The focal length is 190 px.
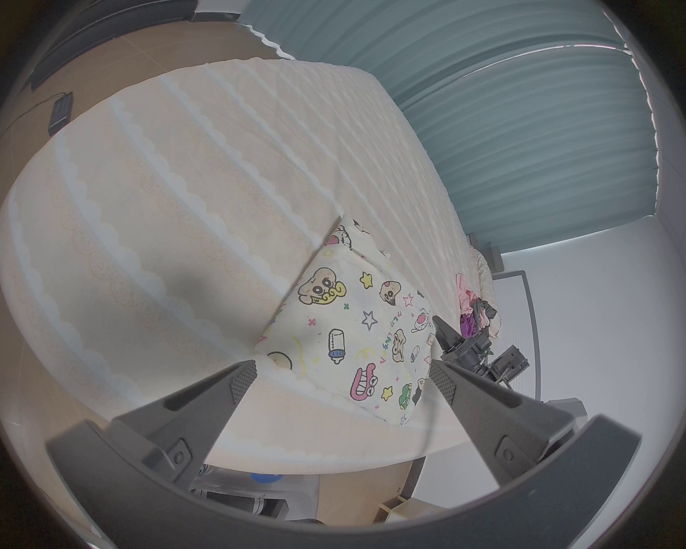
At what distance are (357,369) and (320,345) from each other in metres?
0.060

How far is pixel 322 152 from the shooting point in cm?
27.6

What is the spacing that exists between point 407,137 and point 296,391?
1024 millimetres

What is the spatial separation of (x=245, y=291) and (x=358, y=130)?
46.2cm

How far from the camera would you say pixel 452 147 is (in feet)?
3.684

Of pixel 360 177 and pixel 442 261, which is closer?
pixel 360 177

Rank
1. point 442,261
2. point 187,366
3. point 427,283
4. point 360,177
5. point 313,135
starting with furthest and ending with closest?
point 442,261 → point 427,283 → point 360,177 → point 313,135 → point 187,366

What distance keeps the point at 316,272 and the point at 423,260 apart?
388 millimetres

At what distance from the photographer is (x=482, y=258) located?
1394 mm

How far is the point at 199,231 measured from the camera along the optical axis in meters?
0.137

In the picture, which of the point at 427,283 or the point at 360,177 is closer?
the point at 360,177

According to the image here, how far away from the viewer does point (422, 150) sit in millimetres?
903

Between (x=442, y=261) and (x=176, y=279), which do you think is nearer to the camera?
(x=176, y=279)

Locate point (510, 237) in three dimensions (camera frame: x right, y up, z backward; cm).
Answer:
(176.9, 39.7, -151.1)

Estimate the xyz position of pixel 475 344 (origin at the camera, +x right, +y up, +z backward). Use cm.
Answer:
(24.3, -12.9, -28.3)

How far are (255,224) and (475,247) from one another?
210.7 centimetres

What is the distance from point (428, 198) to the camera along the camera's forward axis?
674mm

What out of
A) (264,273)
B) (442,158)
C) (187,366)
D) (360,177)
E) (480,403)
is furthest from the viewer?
(442,158)

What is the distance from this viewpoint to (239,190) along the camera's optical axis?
170mm

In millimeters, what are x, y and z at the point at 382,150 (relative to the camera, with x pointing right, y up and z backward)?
(112, 352, -458)

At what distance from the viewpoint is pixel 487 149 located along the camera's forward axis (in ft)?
3.302

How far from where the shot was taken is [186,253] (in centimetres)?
12.6

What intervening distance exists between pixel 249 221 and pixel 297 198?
0.252 ft
